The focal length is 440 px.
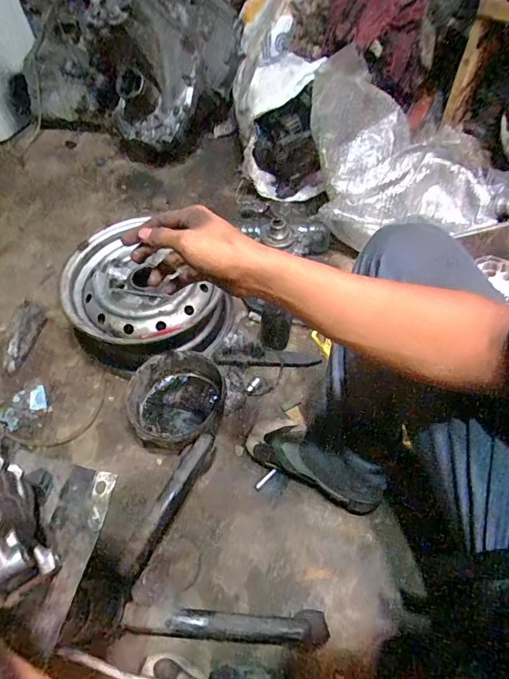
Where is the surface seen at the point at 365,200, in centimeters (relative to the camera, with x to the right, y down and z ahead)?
(25.6, -32.1, 101.8)

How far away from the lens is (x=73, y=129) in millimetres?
1432

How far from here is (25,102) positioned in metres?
1.403

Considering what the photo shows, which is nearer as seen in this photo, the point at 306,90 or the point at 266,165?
the point at 306,90

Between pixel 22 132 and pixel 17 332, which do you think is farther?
pixel 22 132

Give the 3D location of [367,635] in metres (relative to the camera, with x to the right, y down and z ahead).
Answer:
(0.183, 0.479, 0.699)

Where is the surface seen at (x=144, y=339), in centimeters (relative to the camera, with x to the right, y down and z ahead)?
(-21.6, 0.1, 86.5)

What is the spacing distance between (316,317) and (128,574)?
527mm

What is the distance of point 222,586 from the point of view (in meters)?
0.747

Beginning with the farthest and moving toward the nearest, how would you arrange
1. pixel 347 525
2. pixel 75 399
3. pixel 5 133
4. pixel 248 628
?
pixel 5 133, pixel 75 399, pixel 347 525, pixel 248 628

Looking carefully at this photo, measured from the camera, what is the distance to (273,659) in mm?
681

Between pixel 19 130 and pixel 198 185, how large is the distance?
0.591m

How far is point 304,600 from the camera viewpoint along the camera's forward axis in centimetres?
73.8

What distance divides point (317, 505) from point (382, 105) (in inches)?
36.15

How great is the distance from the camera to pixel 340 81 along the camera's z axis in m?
1.041

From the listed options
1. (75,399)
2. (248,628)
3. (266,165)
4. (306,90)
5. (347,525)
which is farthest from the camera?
(266,165)

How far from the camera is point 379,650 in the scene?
2.243 feet

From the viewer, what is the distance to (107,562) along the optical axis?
26.63 inches

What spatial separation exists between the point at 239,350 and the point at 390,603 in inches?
21.76

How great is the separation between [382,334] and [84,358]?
808 millimetres

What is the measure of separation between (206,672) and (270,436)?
384 mm

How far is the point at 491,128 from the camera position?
1128 mm
